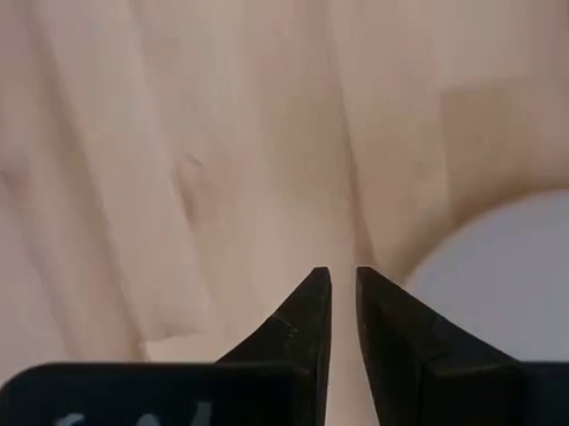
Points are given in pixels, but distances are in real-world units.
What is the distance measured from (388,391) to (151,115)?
0.546 feet

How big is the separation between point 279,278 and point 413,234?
0.248 feet

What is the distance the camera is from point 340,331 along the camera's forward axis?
215 millimetres

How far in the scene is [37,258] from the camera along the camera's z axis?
0.693 ft

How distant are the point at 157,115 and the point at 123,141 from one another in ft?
0.070

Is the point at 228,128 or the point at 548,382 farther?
the point at 228,128

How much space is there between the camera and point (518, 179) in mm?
192

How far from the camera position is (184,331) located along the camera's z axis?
0.218 metres

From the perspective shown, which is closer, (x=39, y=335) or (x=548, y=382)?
(x=548, y=382)

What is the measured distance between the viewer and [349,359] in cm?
21.9

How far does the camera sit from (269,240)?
0.671ft

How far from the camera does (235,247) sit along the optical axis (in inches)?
8.11

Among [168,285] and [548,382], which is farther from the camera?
[168,285]

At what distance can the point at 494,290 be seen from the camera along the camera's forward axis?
0.203 metres

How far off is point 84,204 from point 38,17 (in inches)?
3.49

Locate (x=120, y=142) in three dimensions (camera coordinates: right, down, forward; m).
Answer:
(-0.081, -0.035, 0.196)

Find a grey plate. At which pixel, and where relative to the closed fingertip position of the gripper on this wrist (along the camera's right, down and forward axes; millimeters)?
[561, 266], offset (135, 11, 92)

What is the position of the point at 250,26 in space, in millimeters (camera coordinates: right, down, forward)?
(-16, -87, 181)
